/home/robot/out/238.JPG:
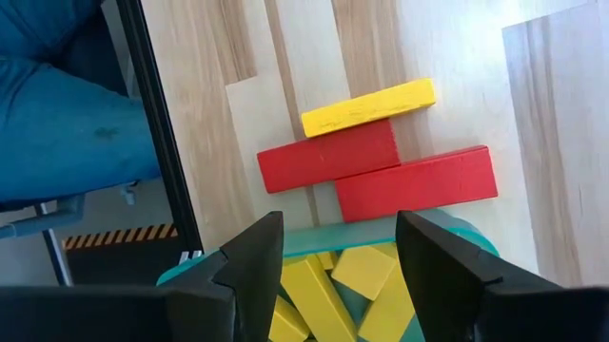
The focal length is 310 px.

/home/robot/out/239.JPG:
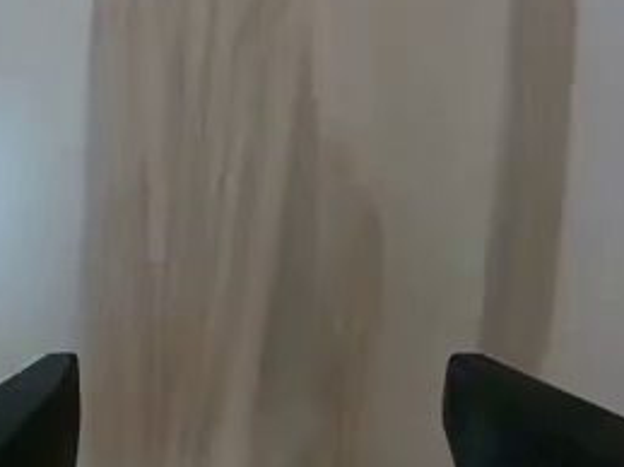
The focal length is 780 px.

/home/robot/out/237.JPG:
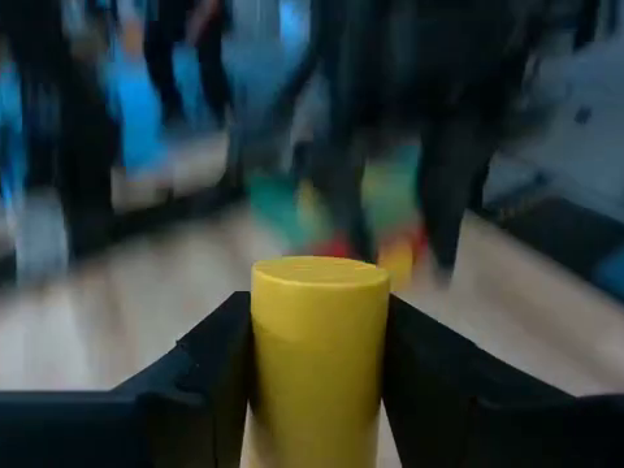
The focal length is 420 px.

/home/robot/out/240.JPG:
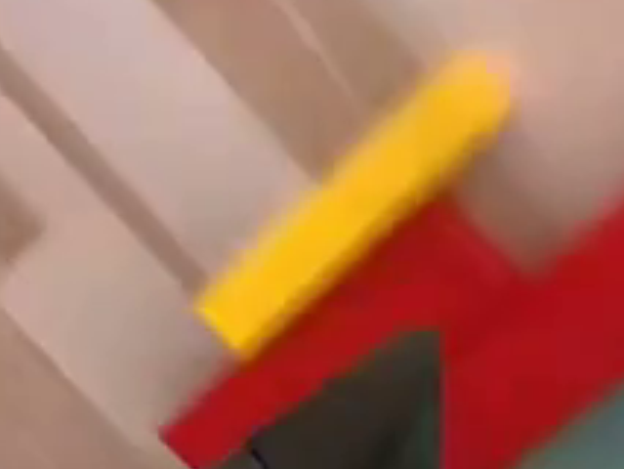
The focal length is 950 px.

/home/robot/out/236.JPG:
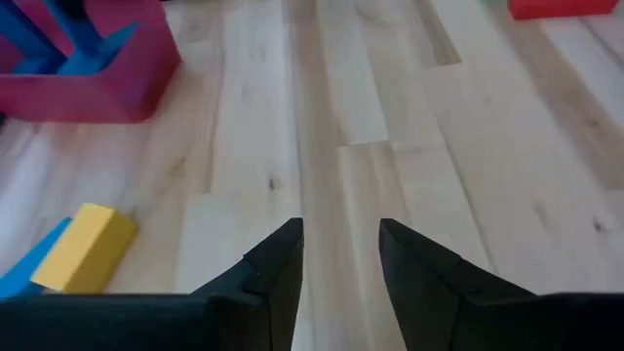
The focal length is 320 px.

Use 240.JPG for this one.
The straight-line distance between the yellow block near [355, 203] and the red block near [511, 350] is 0.05 meters.
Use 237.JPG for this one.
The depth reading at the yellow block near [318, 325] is 0.08 meters.
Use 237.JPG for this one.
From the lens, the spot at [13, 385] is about 0.31 meters away.
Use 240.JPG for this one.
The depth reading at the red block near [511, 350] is 0.20 meters.
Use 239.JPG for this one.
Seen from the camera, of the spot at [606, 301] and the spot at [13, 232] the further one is the spot at [606, 301].
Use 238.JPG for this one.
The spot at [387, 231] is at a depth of 0.16 meters.
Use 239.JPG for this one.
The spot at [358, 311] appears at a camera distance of 0.17 meters.
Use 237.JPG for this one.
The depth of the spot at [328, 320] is 0.08 meters.
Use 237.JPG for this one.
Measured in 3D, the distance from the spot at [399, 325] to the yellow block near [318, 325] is 0.02 meters.
